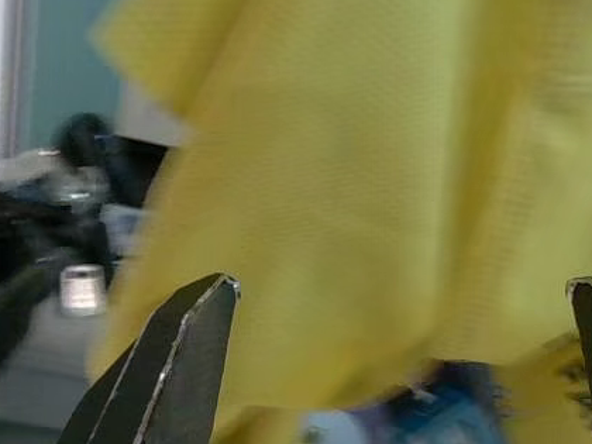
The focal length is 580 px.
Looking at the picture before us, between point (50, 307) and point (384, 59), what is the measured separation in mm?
915

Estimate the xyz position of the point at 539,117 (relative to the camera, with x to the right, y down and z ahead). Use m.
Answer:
(0.048, -0.021, 0.108)

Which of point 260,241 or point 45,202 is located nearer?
point 260,241

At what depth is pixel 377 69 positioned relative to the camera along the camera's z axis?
0.11 metres

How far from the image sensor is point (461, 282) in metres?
0.12

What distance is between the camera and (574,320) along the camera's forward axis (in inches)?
4.56

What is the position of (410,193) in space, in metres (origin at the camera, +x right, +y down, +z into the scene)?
(0.022, -0.006, 0.110)

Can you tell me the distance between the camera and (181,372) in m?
0.08

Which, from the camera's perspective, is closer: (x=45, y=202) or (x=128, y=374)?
(x=128, y=374)

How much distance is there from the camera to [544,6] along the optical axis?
0.335ft

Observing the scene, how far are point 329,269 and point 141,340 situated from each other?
4.6 centimetres

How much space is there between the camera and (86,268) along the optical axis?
994 millimetres

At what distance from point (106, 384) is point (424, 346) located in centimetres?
7.4

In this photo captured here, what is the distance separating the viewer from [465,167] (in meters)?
0.11

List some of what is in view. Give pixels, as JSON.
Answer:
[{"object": "yellow cloth", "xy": [467, 99]}]

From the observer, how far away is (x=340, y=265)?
0.12 meters

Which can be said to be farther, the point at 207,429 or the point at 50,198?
the point at 50,198

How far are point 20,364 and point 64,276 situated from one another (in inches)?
5.75
